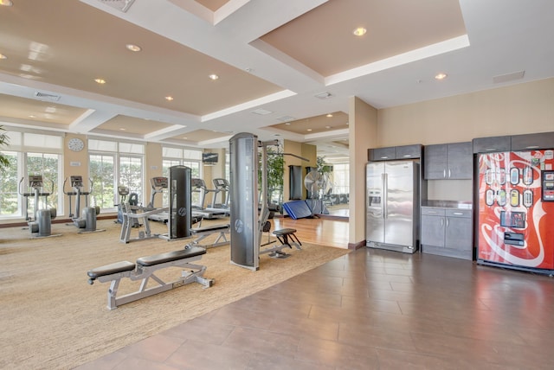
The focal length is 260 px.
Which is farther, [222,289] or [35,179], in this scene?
[35,179]

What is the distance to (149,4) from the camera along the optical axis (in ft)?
8.61

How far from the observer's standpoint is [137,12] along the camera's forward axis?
8.98ft

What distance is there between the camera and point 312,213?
10.4 meters

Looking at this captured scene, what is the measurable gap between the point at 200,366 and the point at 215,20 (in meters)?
3.36

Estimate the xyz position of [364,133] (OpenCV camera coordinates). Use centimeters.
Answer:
(189, -111, 561)

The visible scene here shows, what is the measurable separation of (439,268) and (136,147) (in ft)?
37.3

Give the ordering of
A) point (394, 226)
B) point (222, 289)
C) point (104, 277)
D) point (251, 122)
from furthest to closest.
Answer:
1. point (251, 122)
2. point (394, 226)
3. point (222, 289)
4. point (104, 277)

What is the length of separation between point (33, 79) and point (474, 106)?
334 inches

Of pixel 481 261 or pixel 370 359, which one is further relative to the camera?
pixel 481 261

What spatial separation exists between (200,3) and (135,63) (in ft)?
7.02

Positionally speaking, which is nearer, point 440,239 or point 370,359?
point 370,359

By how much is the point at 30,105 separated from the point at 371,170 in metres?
8.66

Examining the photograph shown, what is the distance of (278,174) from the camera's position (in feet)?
33.6

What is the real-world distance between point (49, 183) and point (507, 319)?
39.7 feet

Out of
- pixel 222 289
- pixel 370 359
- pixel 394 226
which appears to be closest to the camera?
pixel 370 359

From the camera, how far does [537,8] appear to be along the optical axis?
2.59 metres

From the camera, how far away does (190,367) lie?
6.23ft

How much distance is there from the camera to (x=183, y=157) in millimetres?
12805

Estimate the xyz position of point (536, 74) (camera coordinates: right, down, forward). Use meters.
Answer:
(4.12, -1.75, 4.14)

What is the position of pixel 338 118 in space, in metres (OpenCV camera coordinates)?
(1.82, -2.01, 7.79)

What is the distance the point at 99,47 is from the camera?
3812 millimetres

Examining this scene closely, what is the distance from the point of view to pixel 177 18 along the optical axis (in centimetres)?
284
